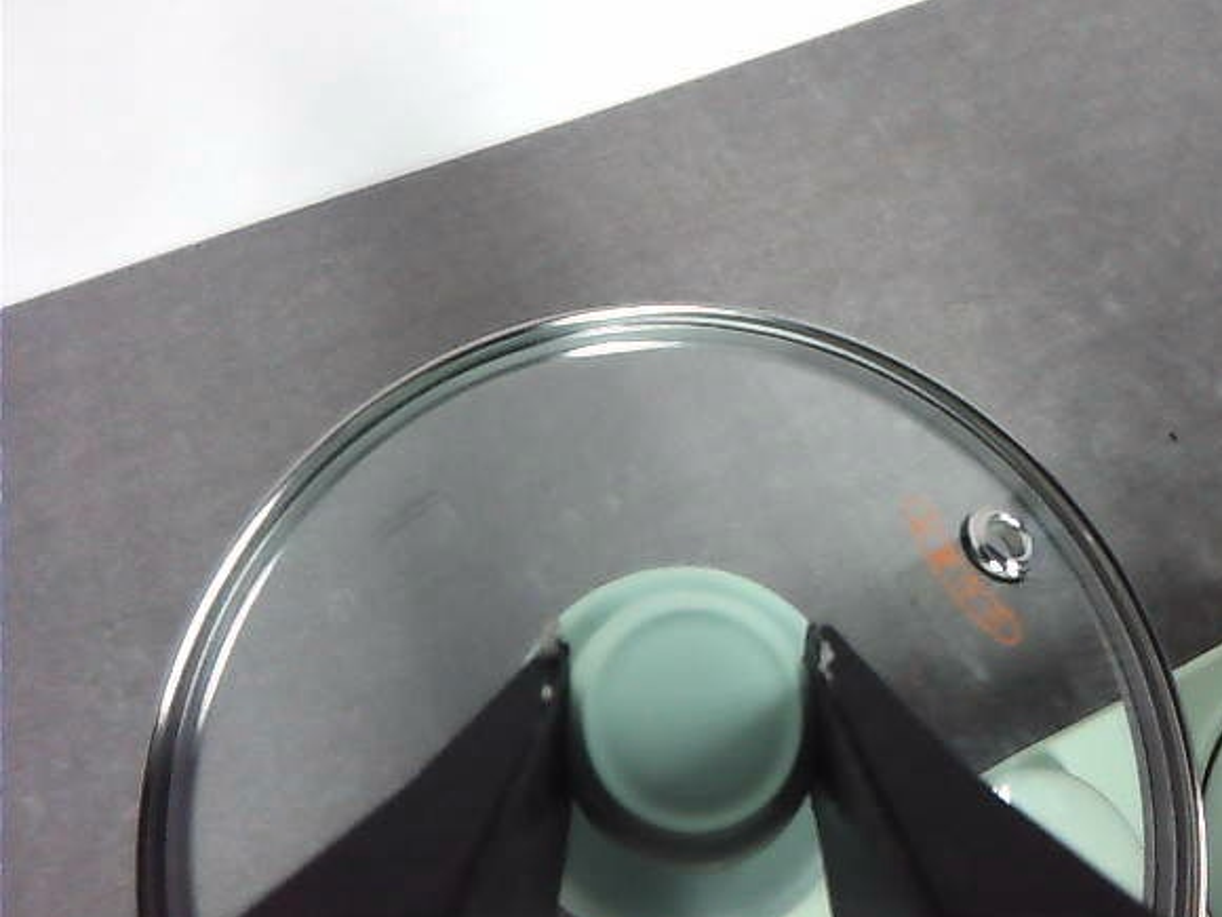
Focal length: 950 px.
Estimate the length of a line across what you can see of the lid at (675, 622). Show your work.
Real size ≈ 15.2 cm
Opposite edges: (192, 622), (1142, 622)
Size in the image = 1142 - 192 = 950 px
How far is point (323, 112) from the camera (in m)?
0.44
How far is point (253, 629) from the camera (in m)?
0.15
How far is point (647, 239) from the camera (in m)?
0.48
